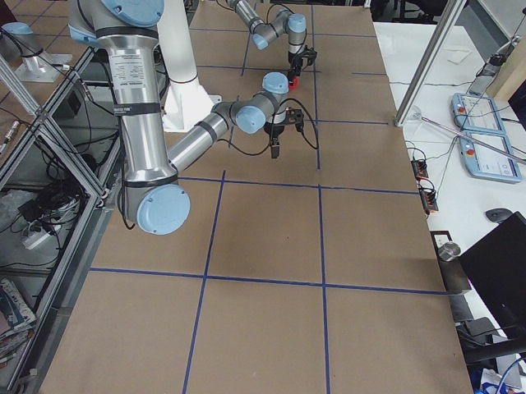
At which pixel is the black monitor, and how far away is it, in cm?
(494, 269), 86.1 cm
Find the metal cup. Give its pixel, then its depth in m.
(447, 251), 1.085 m
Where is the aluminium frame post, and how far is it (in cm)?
(452, 12), 101.7 cm
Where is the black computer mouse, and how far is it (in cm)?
(499, 215), 125.7 cm
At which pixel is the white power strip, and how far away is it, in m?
(33, 240), 1.869 m
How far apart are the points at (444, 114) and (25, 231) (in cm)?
259.4
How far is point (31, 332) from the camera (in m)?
1.583
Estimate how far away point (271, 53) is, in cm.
179.1
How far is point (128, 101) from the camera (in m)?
0.603
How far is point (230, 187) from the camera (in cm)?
123.5
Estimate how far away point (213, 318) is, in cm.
94.8
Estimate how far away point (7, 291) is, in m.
1.608
